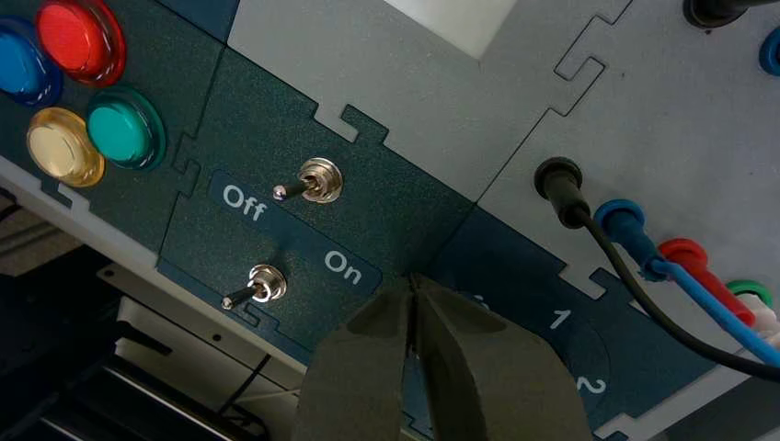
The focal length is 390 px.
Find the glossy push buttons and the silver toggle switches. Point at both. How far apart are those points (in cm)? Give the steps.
Glossy push buttons: at (81, 41), depth ≈ 13.3 cm
Silver toggle switches: at (320, 179), depth ≈ 13.4 cm
Offset across the image ≈ 9.5 cm
Depth offset = 13.4 − 13.3 = 0.1 cm
Straight-line distance = √(offset across the image² + depth offset²) = √(9.5² + 0.1²) = 9.5 cm
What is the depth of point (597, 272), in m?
0.129
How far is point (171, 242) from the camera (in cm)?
16.9
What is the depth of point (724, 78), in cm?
10.2
